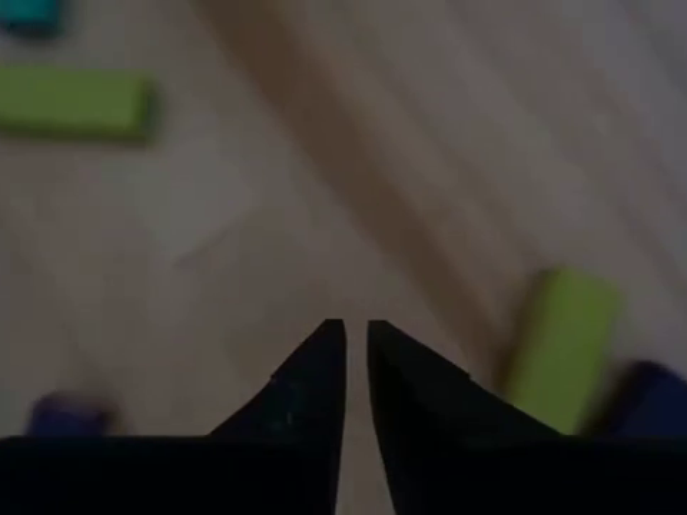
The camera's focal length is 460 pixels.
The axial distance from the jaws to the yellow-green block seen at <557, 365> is 0.039 m.
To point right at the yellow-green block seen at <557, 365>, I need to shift 0.074 m right and 0.033 m down.
